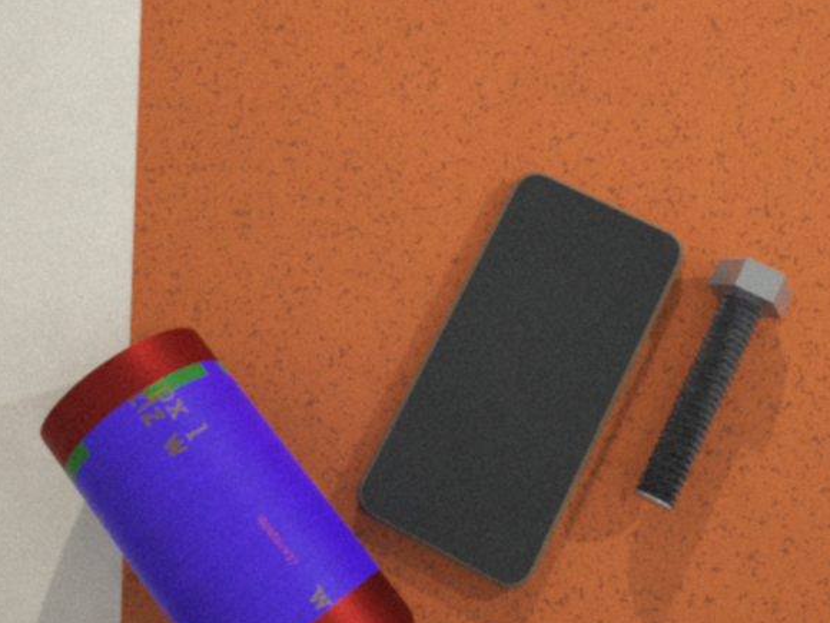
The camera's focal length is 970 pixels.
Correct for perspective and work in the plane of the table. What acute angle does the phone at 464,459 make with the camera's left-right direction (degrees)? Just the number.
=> 62
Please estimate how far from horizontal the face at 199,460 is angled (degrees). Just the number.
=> 21
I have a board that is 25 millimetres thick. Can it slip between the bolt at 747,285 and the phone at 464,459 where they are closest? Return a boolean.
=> False
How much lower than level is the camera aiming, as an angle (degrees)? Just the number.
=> 78
